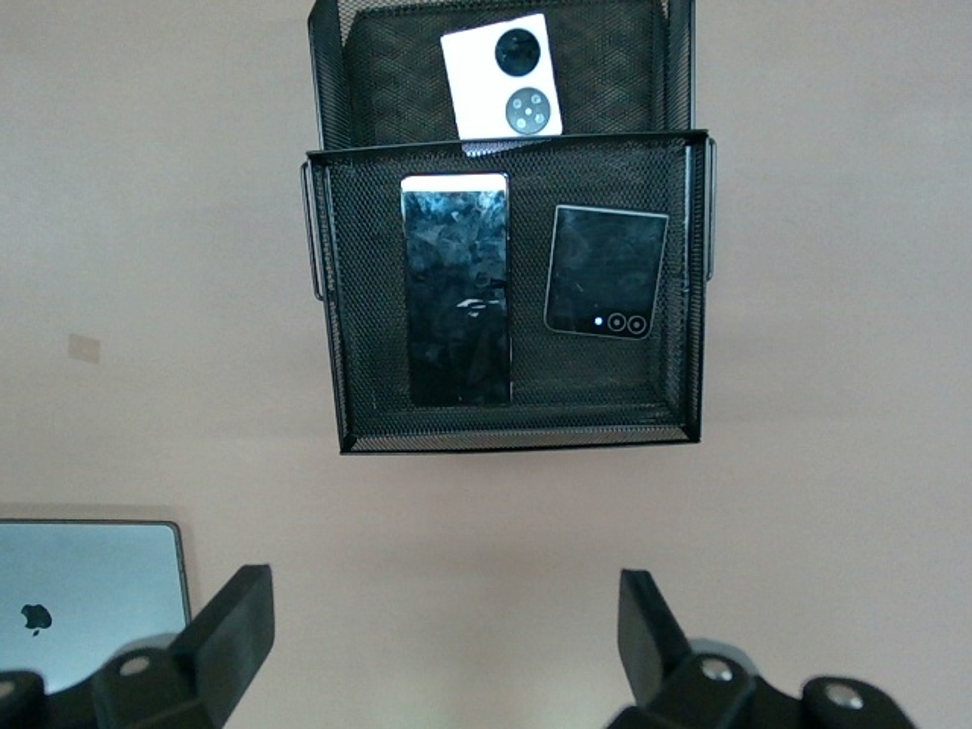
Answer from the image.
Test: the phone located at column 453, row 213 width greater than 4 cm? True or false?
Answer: True.
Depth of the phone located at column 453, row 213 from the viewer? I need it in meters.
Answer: Around 0.382 m.
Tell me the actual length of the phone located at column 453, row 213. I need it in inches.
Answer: Around 6.0 in.
